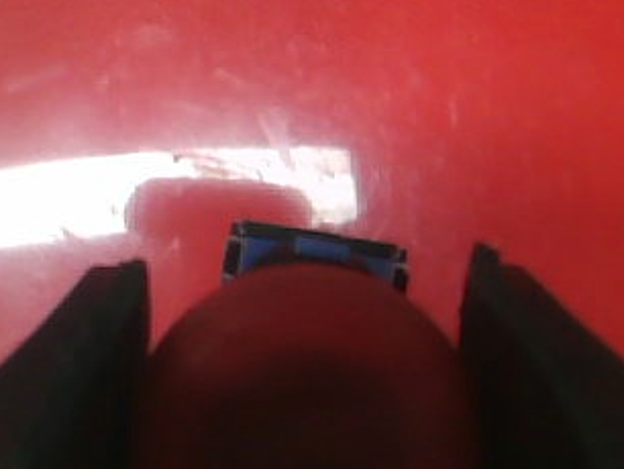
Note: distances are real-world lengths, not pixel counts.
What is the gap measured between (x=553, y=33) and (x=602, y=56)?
12mm

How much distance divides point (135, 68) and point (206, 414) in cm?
12.9

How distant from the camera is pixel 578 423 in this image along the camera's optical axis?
85mm

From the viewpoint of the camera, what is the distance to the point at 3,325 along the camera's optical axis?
0.22 metres

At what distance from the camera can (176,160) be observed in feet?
0.72

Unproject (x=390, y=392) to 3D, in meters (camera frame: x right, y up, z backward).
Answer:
(0.008, -0.016, -0.105)

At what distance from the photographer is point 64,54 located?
8.55 inches

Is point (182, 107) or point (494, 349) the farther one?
point (182, 107)

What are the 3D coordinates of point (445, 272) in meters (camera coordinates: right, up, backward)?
(0.029, -0.008, -0.222)

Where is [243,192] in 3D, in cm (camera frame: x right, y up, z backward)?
(-1.5, 0.9, -22.0)

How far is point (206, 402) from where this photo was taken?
0.10m

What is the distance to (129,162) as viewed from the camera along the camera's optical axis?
0.22 meters

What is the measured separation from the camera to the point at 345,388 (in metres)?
0.10

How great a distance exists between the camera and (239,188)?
22.0cm

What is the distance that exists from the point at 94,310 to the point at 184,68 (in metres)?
0.12

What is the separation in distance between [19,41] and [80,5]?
1.6 cm

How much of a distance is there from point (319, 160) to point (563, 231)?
0.06 m

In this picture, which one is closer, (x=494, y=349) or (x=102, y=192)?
(x=494, y=349)

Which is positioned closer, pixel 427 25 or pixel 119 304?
pixel 119 304

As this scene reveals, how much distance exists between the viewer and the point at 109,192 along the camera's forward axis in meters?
0.22

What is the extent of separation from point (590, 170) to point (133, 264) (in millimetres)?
135
